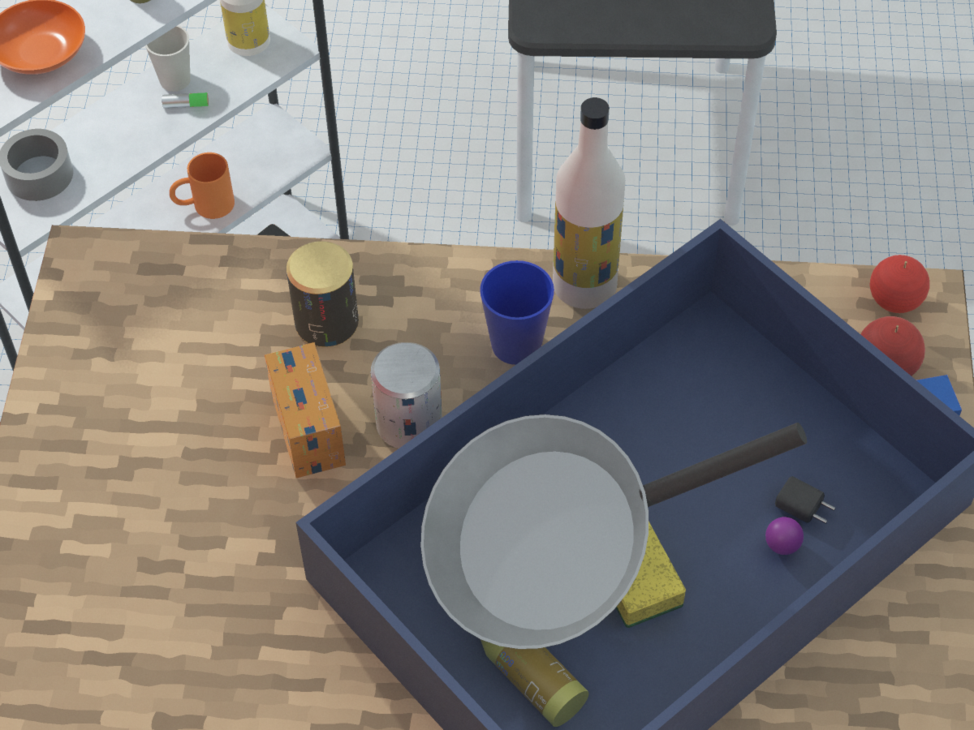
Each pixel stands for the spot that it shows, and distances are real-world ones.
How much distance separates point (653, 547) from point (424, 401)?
0.946 feet

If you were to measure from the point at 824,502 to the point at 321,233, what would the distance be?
157.8cm

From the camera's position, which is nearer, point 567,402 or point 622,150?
point 567,402

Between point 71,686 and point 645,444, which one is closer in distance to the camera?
point 71,686

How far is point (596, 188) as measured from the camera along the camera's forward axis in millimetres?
2012

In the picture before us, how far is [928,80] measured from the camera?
3608 millimetres

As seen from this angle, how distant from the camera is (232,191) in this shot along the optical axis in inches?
121.46

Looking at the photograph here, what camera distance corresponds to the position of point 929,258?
3.359m

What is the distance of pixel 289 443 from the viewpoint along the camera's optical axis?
6.548ft

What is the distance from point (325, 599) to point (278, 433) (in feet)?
0.715

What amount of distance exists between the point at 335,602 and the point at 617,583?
29.7 centimetres

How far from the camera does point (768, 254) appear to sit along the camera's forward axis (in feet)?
11.046

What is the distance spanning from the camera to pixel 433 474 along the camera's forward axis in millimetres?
1997

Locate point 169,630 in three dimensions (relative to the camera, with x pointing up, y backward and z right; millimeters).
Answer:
(-277, -1941, -331)

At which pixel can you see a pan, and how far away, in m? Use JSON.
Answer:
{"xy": [551, 526], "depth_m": 1.898}

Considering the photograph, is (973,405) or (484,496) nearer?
(484,496)

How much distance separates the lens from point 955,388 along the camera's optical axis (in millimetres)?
2108

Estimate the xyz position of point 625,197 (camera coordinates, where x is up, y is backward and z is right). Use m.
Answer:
(0.310, -3.446, 0.256)

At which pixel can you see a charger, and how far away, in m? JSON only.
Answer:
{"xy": [801, 500], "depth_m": 1.996}
